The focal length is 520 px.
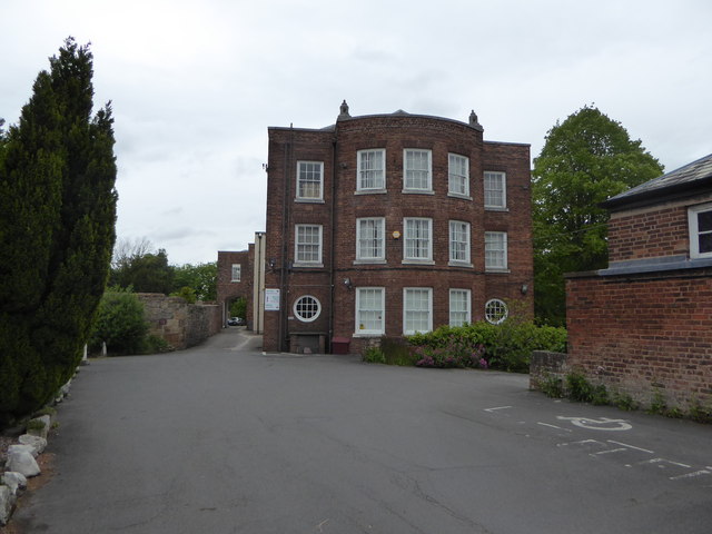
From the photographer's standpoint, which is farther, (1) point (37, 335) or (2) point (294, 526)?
(1) point (37, 335)

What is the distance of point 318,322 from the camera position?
923 inches

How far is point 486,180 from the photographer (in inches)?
1009

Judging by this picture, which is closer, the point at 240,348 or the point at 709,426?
the point at 709,426

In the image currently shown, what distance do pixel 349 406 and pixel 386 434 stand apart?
2.26 metres

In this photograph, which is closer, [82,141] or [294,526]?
[294,526]

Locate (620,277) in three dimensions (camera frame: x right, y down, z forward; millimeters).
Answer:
(4590, 184, 9117)

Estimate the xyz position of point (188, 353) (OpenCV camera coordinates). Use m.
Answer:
(-7.31, 3.77, 22.92)

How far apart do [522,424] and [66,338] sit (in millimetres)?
6470

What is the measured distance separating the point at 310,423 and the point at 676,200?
7433 mm

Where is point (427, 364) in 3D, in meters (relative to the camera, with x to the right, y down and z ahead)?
(2.37, 3.21, 17.31)

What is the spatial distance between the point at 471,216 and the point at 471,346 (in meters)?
7.72

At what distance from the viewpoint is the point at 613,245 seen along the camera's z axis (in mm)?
10258

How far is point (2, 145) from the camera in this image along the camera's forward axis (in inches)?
273

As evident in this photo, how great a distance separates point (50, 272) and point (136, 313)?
1626 centimetres

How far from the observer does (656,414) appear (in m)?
8.30

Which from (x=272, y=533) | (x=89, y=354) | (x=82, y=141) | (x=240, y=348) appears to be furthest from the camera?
(x=240, y=348)

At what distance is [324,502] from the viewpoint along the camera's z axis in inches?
182

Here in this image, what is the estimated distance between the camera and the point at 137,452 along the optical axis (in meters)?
6.40

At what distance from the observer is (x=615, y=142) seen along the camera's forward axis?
3003 centimetres

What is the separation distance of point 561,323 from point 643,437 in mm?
24153

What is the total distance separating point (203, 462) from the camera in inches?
232

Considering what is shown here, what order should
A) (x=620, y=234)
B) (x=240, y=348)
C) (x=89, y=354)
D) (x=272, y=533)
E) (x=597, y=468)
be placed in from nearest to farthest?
(x=272, y=533) < (x=597, y=468) < (x=620, y=234) < (x=89, y=354) < (x=240, y=348)
